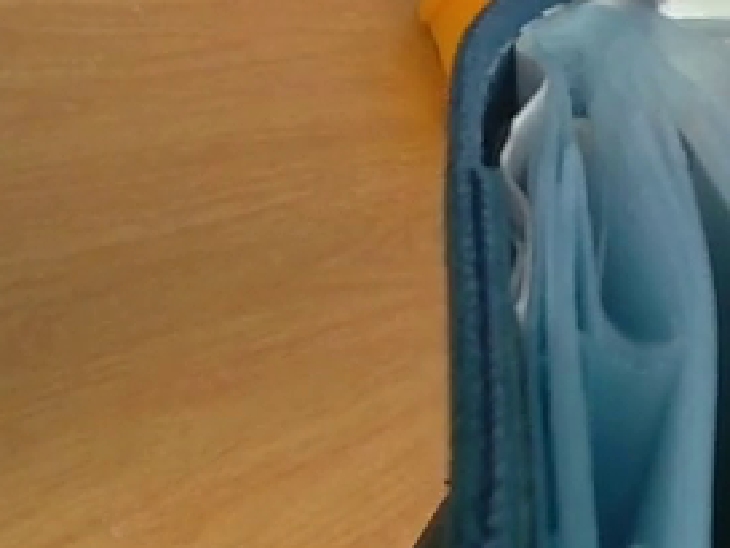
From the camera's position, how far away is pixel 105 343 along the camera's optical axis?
50.7cm

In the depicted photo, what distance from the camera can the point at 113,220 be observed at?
1.808 feet

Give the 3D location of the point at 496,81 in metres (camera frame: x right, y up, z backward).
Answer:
(0.011, 0.016, -0.088)

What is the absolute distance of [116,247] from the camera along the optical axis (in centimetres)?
54.2

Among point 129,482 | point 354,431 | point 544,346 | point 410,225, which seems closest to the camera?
point 544,346

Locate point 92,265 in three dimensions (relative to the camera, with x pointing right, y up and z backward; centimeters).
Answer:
(-12.8, 0.5, -52.9)

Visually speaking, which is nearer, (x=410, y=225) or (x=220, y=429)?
(x=220, y=429)

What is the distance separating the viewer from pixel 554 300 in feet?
0.248

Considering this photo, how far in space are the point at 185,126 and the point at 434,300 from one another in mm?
174

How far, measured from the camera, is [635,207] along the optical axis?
0.081m

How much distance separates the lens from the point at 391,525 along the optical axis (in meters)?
0.519

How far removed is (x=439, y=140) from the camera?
721mm

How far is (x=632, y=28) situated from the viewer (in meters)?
0.088

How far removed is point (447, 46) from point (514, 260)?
27.96 inches

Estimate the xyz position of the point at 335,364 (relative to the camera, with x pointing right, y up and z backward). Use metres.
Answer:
(-0.014, -0.046, -0.562)

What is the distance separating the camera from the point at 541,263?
0.256 ft

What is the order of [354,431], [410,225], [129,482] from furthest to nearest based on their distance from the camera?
1. [410,225]
2. [354,431]
3. [129,482]

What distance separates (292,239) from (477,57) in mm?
517

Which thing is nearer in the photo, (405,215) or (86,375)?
(86,375)

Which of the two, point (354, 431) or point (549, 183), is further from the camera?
point (354, 431)

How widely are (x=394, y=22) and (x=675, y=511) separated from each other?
0.743 metres

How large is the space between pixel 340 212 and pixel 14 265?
0.192m

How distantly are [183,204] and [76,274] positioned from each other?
0.078 m
